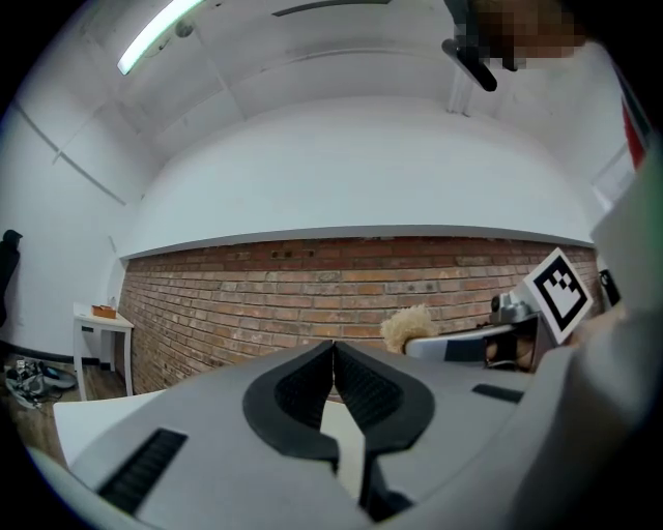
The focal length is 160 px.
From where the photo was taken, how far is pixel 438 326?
0.556m

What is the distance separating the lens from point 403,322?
0.479 ft

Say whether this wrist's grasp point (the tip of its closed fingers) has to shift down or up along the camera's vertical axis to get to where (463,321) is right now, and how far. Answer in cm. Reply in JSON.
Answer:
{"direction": "down", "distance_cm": 19.9}

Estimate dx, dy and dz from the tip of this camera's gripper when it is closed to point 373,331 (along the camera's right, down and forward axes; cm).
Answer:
(16.3, 22.2, 48.3)

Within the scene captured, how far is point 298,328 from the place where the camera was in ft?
2.094

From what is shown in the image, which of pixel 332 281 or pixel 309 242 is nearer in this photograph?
pixel 332 281

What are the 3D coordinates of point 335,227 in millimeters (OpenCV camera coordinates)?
(16, -151, 627)

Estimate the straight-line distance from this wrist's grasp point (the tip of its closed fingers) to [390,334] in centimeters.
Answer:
6.9

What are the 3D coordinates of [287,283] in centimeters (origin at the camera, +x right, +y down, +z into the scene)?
(-20.6, 9.0, 71.7)

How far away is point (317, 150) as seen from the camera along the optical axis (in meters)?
0.824

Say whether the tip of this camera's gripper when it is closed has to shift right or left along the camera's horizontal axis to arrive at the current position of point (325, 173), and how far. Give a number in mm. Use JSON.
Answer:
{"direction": "left", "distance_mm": 36}

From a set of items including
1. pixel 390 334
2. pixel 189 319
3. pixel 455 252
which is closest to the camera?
pixel 390 334

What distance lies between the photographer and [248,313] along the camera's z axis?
694mm

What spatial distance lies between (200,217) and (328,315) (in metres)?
0.970

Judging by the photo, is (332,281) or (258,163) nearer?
(332,281)

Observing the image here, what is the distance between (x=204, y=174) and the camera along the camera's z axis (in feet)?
3.254

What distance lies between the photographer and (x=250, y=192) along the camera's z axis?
0.780 meters

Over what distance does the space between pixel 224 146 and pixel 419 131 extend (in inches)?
66.32

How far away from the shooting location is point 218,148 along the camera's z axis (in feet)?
3.741

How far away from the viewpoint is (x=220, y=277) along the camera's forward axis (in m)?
0.790

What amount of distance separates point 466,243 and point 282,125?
1.607 m

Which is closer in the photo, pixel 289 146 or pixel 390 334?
pixel 390 334

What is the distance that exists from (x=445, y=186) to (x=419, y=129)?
60.2 cm

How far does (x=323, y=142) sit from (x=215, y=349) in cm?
136.8

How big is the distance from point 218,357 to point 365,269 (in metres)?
0.877

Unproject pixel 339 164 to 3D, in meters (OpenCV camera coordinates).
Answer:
(0.043, -0.535, 0.750)

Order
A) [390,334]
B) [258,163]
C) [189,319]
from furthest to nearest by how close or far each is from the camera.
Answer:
[258,163], [189,319], [390,334]
